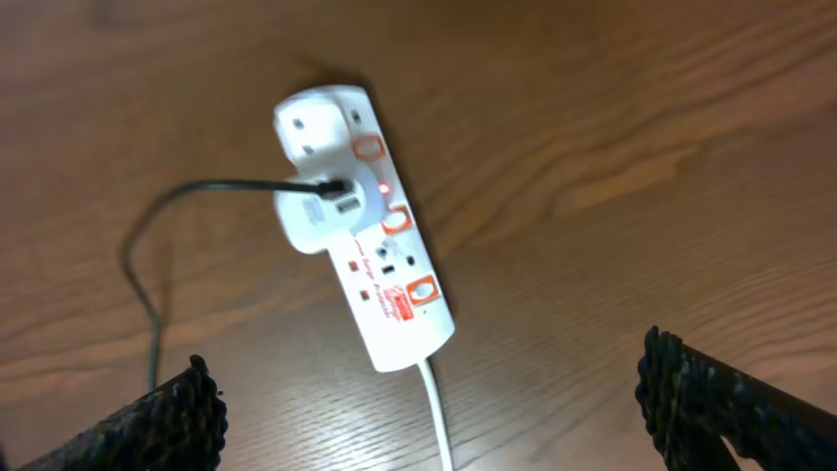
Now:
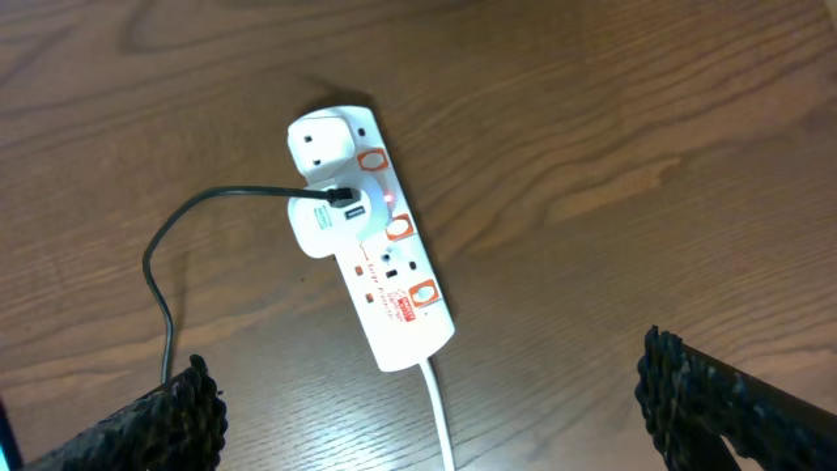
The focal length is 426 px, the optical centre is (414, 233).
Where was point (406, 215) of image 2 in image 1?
[403, 207]
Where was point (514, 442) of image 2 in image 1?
[516, 443]
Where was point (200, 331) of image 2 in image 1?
[187, 328]
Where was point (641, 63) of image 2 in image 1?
[660, 42]
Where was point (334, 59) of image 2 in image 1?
[326, 36]
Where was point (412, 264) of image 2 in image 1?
[410, 260]
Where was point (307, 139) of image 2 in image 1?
[297, 123]
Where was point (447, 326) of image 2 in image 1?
[447, 325]
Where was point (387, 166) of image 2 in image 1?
[384, 154]
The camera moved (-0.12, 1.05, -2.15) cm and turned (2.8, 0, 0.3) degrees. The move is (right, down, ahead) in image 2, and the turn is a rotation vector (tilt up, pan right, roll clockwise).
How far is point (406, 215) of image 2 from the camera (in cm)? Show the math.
Same point in image 1: (403, 207)
Lens distortion: small
Without the rotation = (403, 207) rotated by (-2.8, 0, -0.3) degrees = (403, 228)
Disparity in y = 228 - 215 = 13 px
Pixels from centre = 228 - 233 = -5 px
Depth = (focal length · move down - pixels from centre · move ahead) / disparity = (426 · 1.05 - (-5) · (-2.15)) / 13 = (447.3 - 10.75) / 13 = 436.55 / 13 = 33.6 cm
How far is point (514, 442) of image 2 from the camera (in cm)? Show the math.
Same point in image 1: (516, 443)
Lens distortion: small
Without the rotation = (516, 443) rotated by (-2.8, 0, -0.3) degrees = (520, 469)
Disparity in y = 469 - 442 = 27 px
Pixels from centre = 469 - 233 = 236 px
Depth = (focal length · move down - pixels from centre · move ahead) / disparity = (426 · 1.05 - 236 · (-2.15)) / 27 = (447.3 - (-507.4)) / 27 = 954.7 / 27 = 35.4 cm
